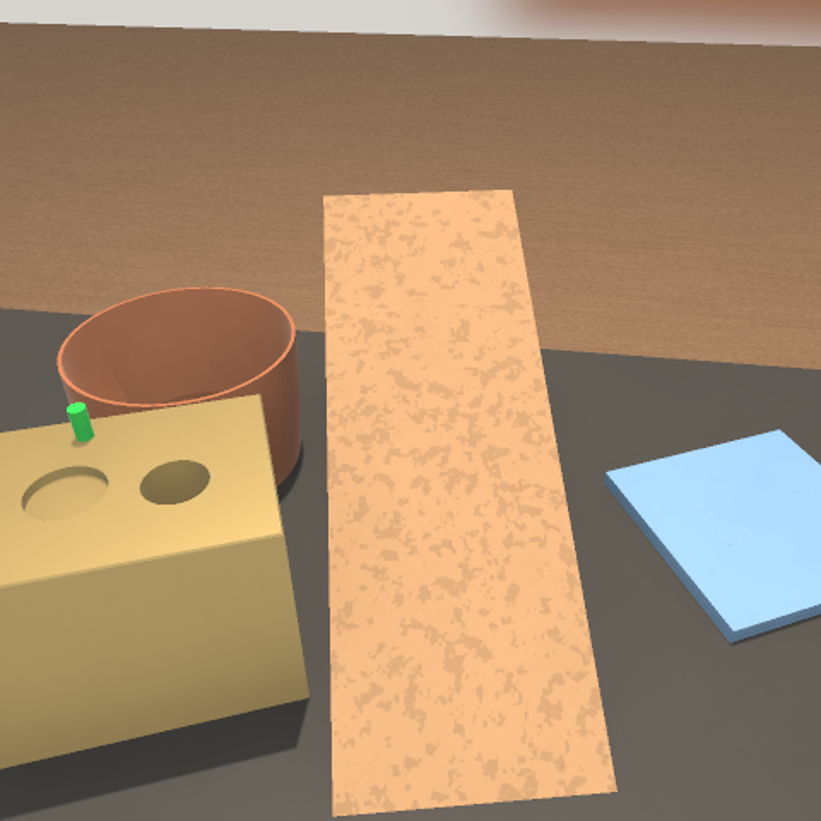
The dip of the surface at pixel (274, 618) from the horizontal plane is 90°.
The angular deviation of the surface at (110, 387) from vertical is 4°.
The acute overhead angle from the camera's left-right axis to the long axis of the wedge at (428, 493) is 87°.
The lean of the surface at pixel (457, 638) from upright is 66°.
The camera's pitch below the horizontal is 36°.
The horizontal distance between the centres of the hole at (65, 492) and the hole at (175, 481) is 0.03 m.
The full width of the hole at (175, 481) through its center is 0.02 m.
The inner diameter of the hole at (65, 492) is 0.02 m.
